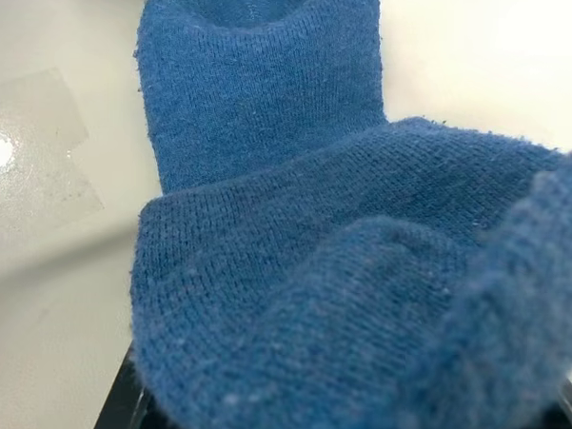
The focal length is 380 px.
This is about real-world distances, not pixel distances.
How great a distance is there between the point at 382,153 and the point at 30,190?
0.100 meters

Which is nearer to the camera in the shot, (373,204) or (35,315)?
(373,204)

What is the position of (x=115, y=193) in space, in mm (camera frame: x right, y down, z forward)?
(-50, -6, 109)

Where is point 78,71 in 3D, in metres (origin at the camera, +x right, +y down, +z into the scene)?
(-0.071, -0.049, 0.124)

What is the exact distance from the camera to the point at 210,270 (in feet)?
0.211

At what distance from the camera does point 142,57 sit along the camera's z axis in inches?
4.02

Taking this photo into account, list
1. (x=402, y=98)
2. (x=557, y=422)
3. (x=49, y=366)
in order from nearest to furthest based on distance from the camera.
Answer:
(x=557, y=422)
(x=49, y=366)
(x=402, y=98)

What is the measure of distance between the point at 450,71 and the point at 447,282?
105mm

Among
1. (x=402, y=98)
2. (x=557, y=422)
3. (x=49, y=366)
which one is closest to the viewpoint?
(x=557, y=422)

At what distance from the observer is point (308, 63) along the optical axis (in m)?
0.102

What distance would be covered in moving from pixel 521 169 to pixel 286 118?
57 mm

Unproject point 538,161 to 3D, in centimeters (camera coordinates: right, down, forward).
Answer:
(4.6, -1.0, 6.9)

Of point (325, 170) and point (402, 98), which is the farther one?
point (402, 98)

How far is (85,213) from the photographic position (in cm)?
10.6

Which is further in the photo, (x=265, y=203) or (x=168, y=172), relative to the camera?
(x=168, y=172)

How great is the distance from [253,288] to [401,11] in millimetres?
136

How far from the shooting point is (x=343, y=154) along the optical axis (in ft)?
0.268

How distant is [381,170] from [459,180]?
15mm

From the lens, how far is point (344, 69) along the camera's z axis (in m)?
0.106

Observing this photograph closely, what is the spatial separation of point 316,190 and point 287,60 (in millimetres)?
45

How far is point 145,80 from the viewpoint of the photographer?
0.334ft

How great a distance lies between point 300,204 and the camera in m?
0.075

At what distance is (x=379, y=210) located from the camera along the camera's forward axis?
72 mm
